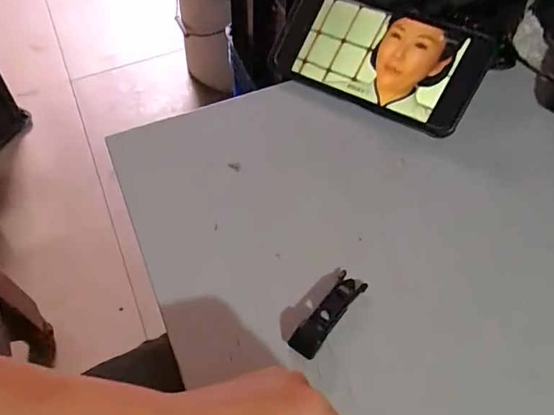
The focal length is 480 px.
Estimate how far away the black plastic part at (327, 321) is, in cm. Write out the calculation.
Edge pixels: (354, 279), (297, 353)
Real size ≈ 6.1 cm
Size in the image = √((354 - 297)² + (353 - 279)²) = 93 px
Depth = focal length · real size / size in the image = 480 · 6.1 / 93 = 31.5 cm
